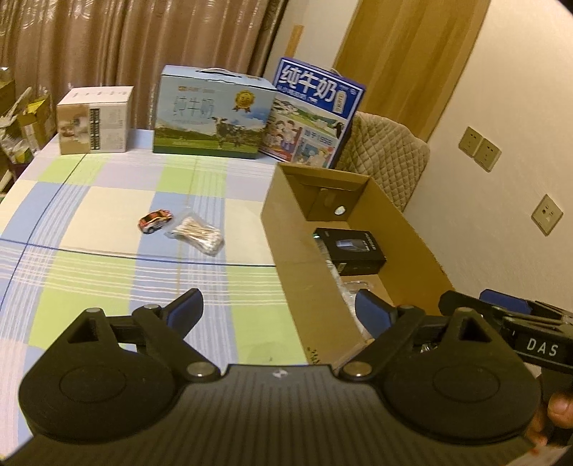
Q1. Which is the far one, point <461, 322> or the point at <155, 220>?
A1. The point at <155, 220>

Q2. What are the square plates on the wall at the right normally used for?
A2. They are normally used for plugging in electrical devices or switching power.

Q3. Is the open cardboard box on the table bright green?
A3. No, it's brown.

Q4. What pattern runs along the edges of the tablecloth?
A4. Small brown floral or leafy motifs

